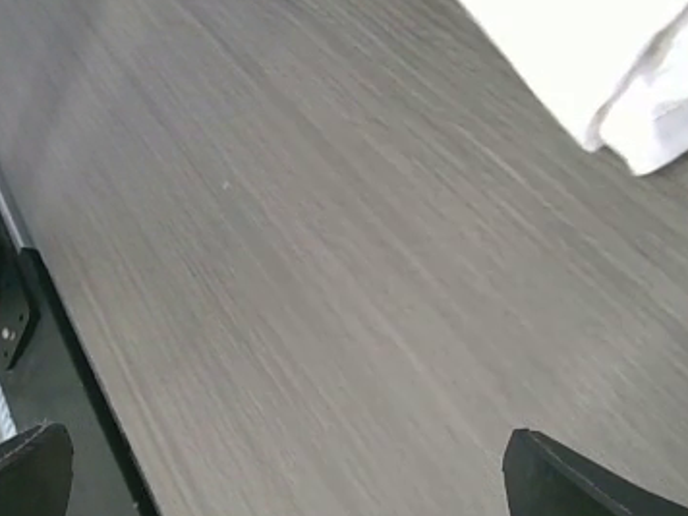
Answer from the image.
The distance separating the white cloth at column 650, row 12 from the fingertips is 17.4 cm.
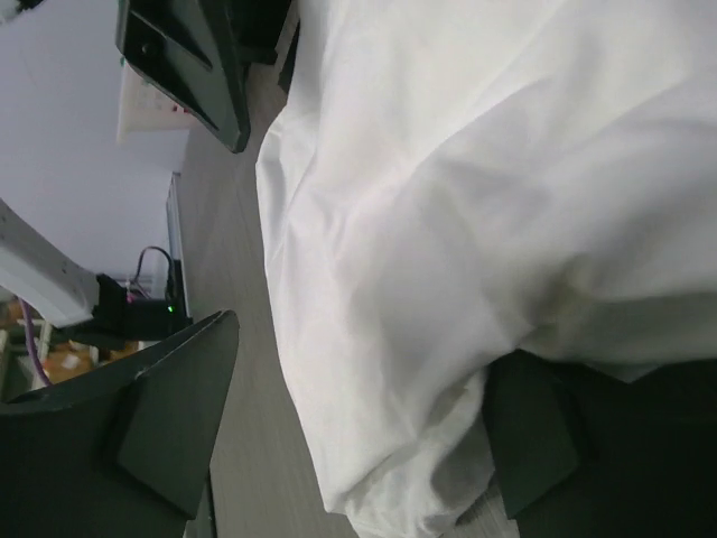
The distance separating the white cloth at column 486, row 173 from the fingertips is 6.7 cm.
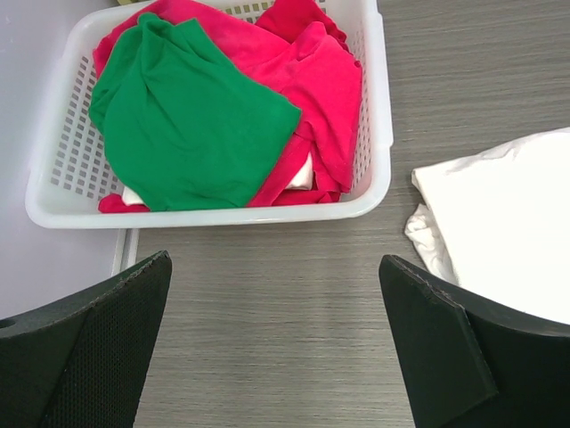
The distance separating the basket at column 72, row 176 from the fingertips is 33.1 cm.
